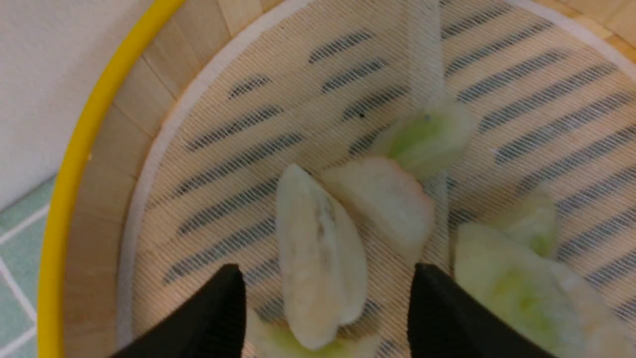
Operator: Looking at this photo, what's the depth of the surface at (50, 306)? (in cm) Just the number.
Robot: 12.5
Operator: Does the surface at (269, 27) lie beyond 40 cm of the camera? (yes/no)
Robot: No.
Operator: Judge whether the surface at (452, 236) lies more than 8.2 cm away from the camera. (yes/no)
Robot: Yes.
